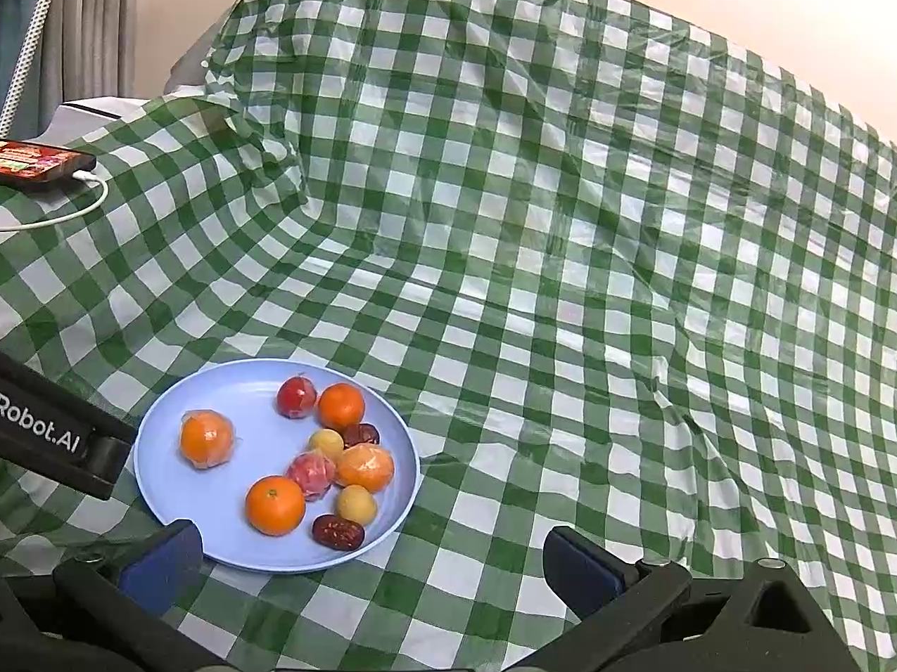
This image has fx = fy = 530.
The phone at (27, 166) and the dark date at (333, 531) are 38.6 centimetres apart.
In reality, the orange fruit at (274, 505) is 3.8 centimetres wide.
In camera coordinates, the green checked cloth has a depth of 59.6 centimetres.
